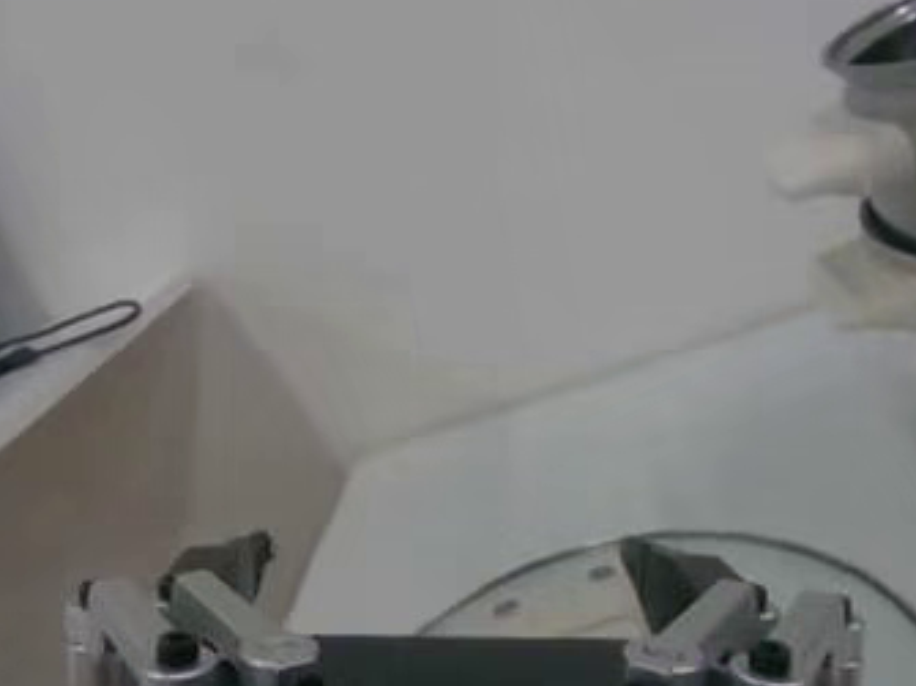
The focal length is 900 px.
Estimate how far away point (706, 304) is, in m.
0.690
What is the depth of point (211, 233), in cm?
72.6
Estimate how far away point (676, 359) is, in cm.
69.1
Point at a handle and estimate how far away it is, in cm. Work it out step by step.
Position in the image: (851, 159)
Edge pixels: (771, 156), (913, 150)
Span in the image = √((913 − 771)² + (156 − 150)²) = 142 px
True span ≈ 5.2 cm
Depth = focal length × true span ÷ span in the image = 900 × 5.2 ÷ 142 = 33.0 cm
